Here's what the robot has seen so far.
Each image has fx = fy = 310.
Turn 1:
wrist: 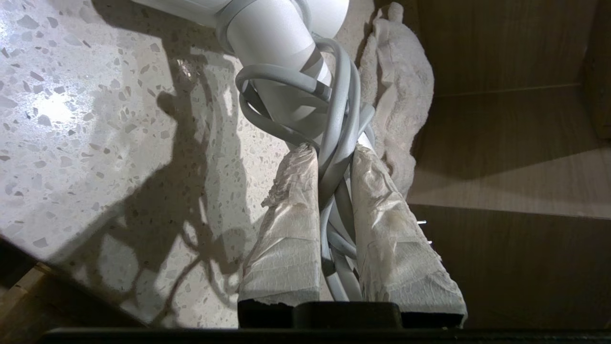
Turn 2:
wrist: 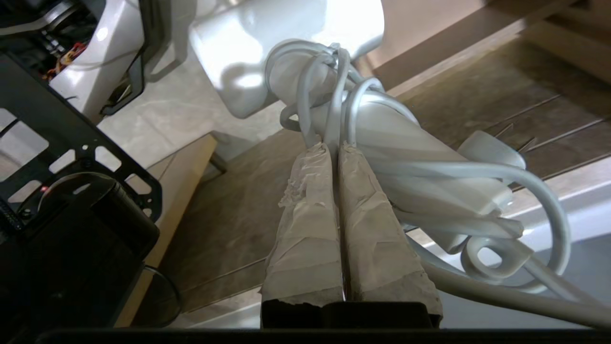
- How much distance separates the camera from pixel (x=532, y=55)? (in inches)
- 23.2 inches
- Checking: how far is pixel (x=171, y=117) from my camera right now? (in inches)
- 39.4 inches
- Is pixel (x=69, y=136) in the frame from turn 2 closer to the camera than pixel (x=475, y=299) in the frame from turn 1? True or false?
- True
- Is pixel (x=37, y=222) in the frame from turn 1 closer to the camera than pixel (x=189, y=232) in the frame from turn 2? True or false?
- True
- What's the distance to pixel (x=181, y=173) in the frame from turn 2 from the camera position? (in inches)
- 35.0 inches
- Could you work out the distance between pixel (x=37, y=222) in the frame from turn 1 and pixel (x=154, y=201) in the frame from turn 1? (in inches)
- 1.9 inches
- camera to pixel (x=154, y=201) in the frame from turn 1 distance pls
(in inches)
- 6.3 inches
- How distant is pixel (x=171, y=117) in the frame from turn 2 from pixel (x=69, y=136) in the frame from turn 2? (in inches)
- 27.0 inches
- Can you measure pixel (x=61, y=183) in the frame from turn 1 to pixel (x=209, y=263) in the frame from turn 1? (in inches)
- 3.7 inches
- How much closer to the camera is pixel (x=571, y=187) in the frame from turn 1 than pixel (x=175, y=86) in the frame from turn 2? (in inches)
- 22.5 inches
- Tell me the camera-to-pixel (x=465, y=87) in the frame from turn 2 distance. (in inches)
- 25.1 inches
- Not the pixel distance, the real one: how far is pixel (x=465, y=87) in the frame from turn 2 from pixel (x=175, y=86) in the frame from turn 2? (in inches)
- 31.7 inches
